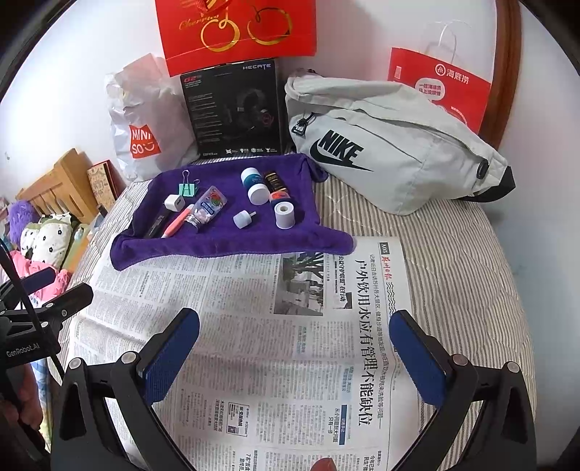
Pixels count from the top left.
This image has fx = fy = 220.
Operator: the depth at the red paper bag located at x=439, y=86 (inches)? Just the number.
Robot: 11.5
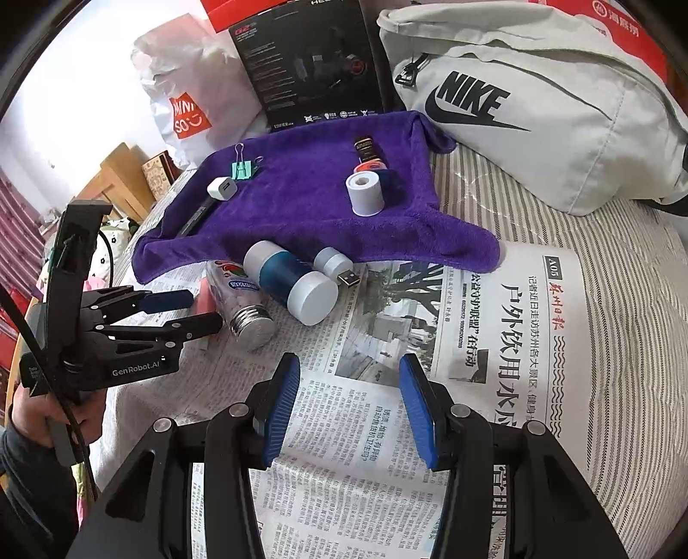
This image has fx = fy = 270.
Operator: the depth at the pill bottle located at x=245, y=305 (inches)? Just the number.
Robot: 7.0
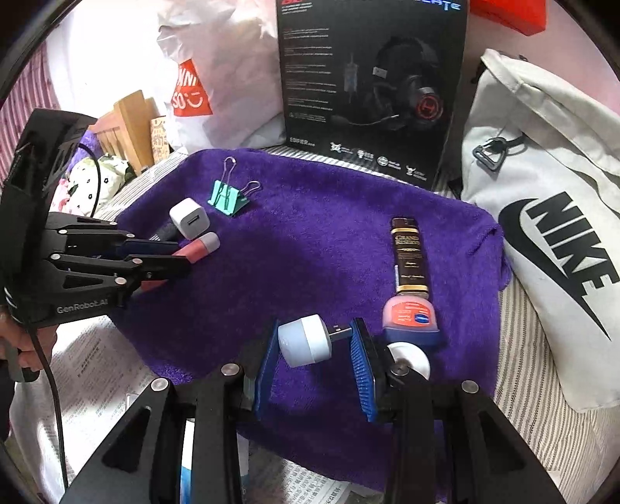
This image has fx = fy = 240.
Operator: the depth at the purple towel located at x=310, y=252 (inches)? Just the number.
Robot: 7.4
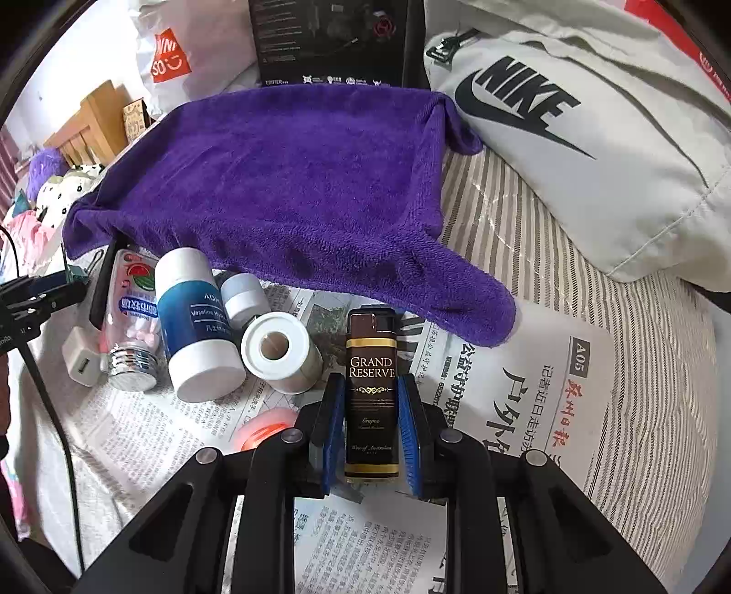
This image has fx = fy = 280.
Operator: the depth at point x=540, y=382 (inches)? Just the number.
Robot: 4.7
